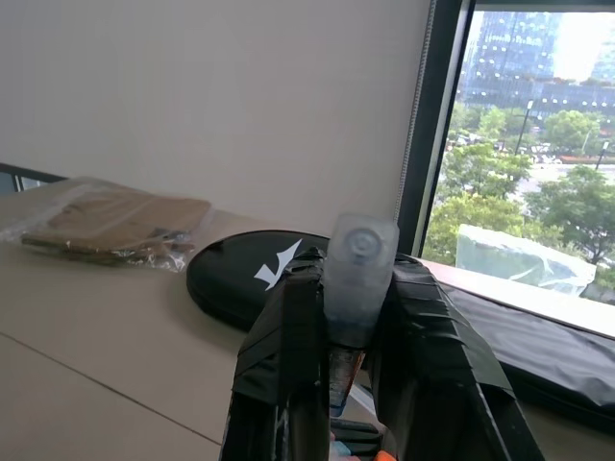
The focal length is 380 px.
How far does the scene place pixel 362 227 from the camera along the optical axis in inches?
2.68

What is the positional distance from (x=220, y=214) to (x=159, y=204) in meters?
0.092

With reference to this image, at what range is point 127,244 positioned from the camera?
465mm

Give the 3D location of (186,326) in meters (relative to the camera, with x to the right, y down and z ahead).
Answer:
(-0.112, 0.094, 0.374)

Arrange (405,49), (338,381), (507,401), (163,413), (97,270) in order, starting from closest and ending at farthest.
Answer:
(507,401) → (338,381) → (163,413) → (97,270) → (405,49)

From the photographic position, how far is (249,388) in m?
0.058

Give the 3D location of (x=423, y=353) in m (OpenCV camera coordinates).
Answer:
(0.019, 0.020, 0.060)

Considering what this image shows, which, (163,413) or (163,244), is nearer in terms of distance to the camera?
(163,413)

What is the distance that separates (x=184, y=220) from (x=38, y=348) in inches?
9.50

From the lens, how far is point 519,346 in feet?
1.082

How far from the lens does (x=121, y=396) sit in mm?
288

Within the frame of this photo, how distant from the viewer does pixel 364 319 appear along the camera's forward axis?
0.072 meters

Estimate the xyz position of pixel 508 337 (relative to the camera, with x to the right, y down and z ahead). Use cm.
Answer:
(18.4, 9.7, 34.4)

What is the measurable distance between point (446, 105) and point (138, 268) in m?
0.547

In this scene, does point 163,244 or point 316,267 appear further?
point 163,244

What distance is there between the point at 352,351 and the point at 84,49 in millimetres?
967

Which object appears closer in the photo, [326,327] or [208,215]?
[326,327]

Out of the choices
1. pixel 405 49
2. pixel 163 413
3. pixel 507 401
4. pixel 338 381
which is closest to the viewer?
pixel 507 401

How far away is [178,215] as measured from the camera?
21.13 inches

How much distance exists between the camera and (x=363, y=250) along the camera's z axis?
6.8 centimetres

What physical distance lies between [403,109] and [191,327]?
0.486m

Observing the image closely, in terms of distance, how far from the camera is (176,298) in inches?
16.37

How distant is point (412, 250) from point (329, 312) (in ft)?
2.217
